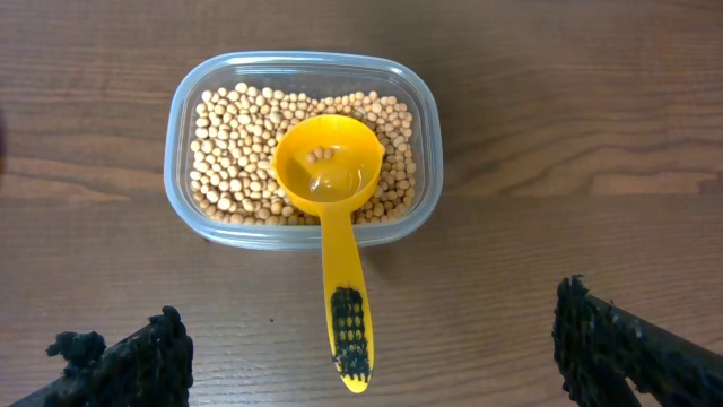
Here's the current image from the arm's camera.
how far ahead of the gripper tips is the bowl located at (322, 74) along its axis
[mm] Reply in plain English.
Still 181 mm.

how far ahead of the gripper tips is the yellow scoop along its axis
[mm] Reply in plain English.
Still 152 mm.

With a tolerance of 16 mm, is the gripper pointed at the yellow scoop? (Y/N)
N

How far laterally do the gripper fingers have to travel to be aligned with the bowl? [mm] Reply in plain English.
Looks like 24 mm to the left.

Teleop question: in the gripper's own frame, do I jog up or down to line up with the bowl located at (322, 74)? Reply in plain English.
Move the gripper up.

